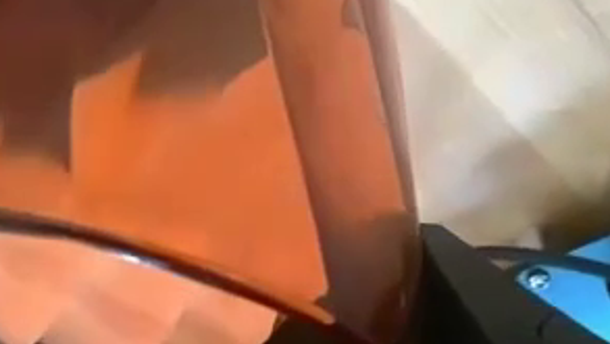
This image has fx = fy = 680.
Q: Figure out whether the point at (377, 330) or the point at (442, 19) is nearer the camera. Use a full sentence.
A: Of the point at (442, 19) and the point at (377, 330), nearest the camera position is the point at (377, 330).
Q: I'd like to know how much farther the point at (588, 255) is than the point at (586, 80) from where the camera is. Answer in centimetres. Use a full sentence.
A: Measured from the camera, the point at (588, 255) sits behind the point at (586, 80) by 3.7 centimetres.
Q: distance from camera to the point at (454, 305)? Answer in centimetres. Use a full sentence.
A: The distance from the camera to the point at (454, 305) is 7.8 centimetres.
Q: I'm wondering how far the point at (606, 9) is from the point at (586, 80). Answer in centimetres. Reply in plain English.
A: Straight-line distance, the point at (586, 80) to the point at (606, 9): 3.0 centimetres.
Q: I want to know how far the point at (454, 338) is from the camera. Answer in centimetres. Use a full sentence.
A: The point at (454, 338) has a depth from the camera of 7.8 centimetres.
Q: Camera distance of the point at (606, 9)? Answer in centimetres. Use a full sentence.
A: The point at (606, 9) has a depth from the camera of 22.6 centimetres.
